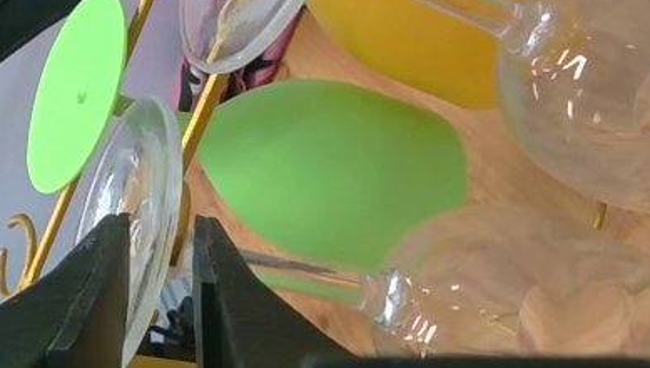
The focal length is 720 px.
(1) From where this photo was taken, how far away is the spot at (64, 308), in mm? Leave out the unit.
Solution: 89
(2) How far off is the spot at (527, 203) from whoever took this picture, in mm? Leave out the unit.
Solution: 509
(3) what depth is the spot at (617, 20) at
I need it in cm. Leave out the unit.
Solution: 19.0
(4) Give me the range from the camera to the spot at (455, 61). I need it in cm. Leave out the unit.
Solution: 27.8
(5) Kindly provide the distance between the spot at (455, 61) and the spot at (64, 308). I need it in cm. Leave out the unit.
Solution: 21.5
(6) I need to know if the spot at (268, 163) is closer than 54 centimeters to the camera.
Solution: yes
